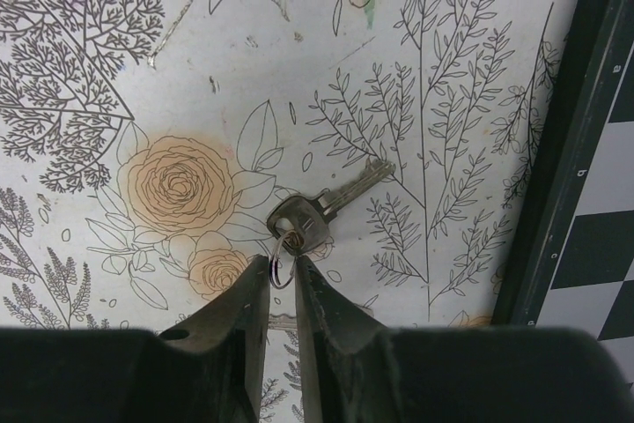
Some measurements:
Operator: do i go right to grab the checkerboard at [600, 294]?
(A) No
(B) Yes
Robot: B
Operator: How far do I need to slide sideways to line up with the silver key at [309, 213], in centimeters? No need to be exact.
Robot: 1cm right.
